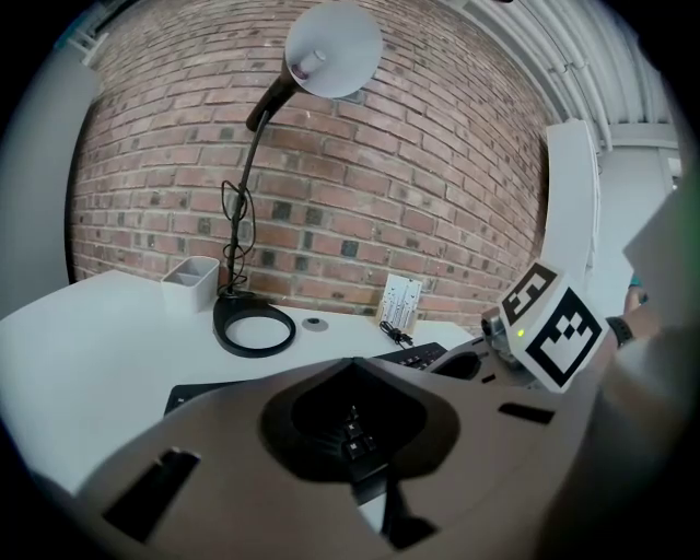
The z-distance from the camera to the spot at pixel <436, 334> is 43.1 centimetres.
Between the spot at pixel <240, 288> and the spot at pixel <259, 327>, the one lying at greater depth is the spot at pixel <240, 288>.
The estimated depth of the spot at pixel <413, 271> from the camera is 47.6 centimetres.
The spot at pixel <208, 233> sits 32.1 centimetres from the camera.
